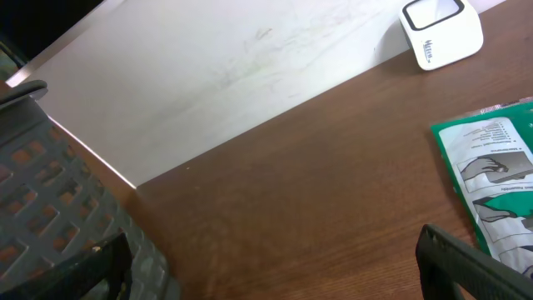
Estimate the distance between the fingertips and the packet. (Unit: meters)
0.276

